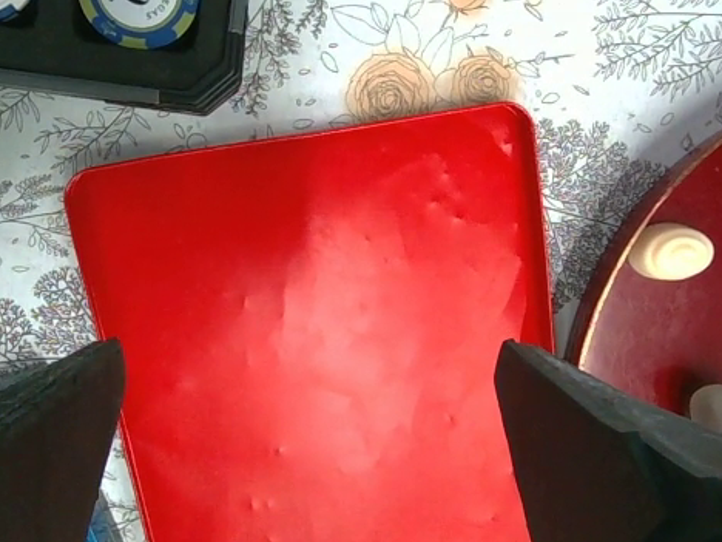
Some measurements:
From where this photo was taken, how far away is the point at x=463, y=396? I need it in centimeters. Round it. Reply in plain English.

Seen from the camera, the point at x=463, y=396 lies at a depth of 32 cm.

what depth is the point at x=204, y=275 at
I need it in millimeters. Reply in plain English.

From the viewpoint of this photo, the point at x=204, y=275 is 284 mm away.

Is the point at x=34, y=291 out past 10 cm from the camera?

Yes.

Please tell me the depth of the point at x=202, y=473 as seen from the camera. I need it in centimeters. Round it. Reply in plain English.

Looking through the camera, the point at x=202, y=473 is about 30 cm away.

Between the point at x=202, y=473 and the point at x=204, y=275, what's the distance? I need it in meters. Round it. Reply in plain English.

The actual distance between the point at x=202, y=473 and the point at x=204, y=275 is close to 0.09 m.

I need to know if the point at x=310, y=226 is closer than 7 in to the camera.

No.

